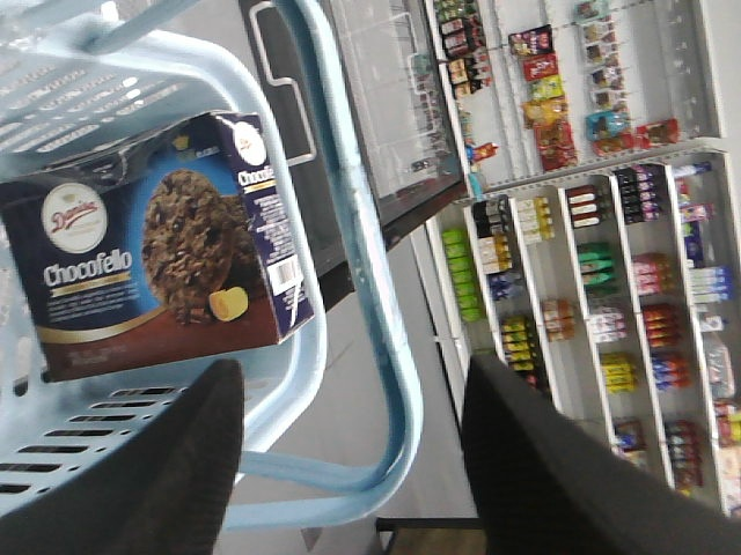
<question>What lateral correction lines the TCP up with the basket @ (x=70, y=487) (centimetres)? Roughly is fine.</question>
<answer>Approximately 4 cm left.</answer>
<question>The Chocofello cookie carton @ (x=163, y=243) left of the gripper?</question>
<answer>yes</answer>
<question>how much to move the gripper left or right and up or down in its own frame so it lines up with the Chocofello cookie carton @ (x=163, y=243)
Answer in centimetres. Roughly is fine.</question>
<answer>It's 10 cm left and 4 cm down.</answer>
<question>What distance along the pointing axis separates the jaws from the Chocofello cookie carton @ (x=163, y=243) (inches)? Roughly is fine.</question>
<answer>7 in from the fingertips.</answer>
